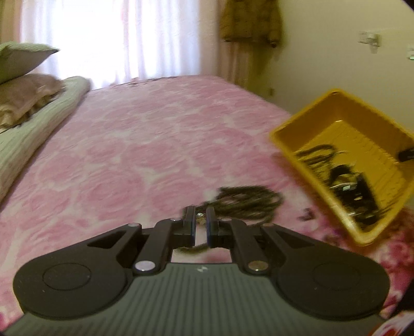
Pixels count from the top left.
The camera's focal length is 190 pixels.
I'd like to know how much farther point column 77, row 30 is than point column 163, row 204 from where the camera is. Roughly 34.8 inches
Can you tell if the bed at column 155, row 134 is more than 40 inches away from the camera? No
How much farther into the scene does point column 273, row 21 lie than point column 126, row 148? Roughly 37.0 inches
How far away does point column 237, row 55 sit from the point where this was shot? Roughly 67.2 inches
Looking at this photo, what's the depth of point column 280, row 20? Roughly 52.9 inches
Would point column 117, row 86 be more than 70 inches from the camera in this shot? No
